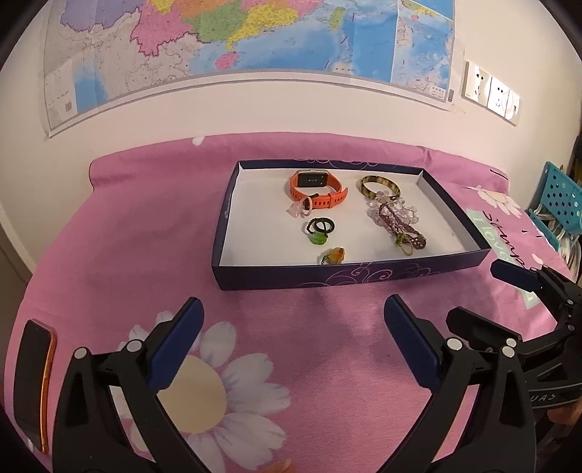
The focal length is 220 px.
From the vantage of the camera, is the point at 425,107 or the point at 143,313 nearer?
the point at 143,313

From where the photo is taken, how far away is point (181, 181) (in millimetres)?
317

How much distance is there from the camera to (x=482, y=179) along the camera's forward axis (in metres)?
0.404

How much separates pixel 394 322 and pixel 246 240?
162 mm

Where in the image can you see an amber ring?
(334,255)

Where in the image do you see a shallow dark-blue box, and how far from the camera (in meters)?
(349, 278), 0.180 meters

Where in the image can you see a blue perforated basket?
(556, 203)

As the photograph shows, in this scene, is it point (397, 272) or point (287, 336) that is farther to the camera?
point (397, 272)

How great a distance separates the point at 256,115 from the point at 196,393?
0.379 meters

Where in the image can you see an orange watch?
[315,189]

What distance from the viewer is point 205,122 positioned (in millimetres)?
331

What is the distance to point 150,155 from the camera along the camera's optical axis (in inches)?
13.03

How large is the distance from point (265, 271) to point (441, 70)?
0.465 meters

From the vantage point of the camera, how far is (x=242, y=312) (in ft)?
0.543

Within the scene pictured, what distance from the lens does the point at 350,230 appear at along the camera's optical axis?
0.785ft

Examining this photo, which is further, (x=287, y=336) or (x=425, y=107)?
(x=425, y=107)

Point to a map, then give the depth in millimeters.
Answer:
[236, 47], 251 millimeters

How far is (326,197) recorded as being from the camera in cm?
25.3

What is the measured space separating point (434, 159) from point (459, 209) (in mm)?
191

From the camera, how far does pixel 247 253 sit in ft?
0.685

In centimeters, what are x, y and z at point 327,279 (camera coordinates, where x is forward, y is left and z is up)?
(17.8, -2.8, -3.7)

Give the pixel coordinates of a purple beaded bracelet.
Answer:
(400, 226)

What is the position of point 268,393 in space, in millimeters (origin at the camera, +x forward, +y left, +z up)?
(120, 16, -105)
